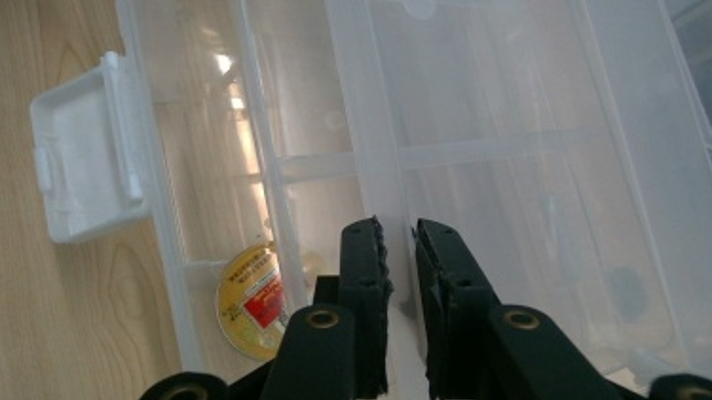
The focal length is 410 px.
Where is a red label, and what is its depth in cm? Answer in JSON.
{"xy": [264, 304], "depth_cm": 23.0}
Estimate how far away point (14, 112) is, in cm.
23.1
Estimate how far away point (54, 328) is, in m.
0.216
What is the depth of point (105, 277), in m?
0.230
